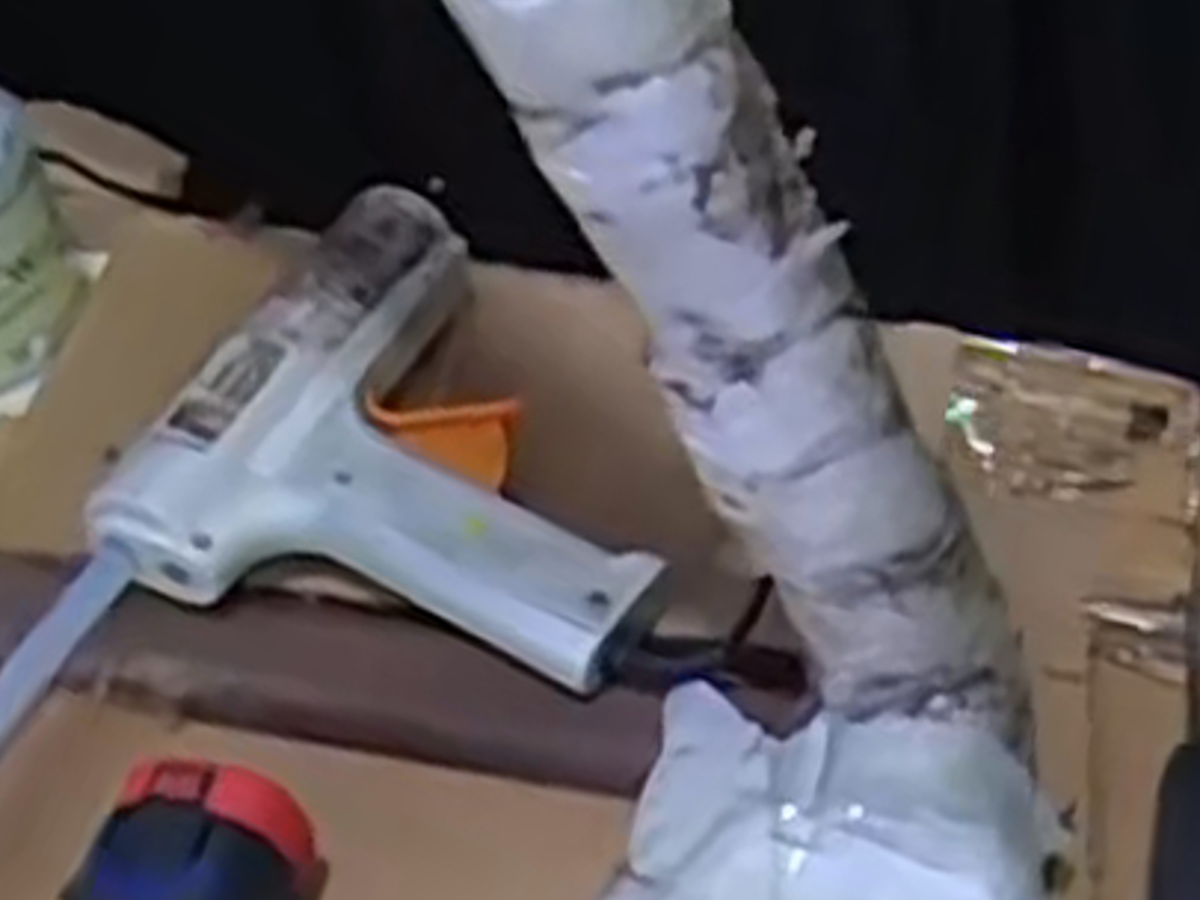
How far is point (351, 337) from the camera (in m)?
0.670
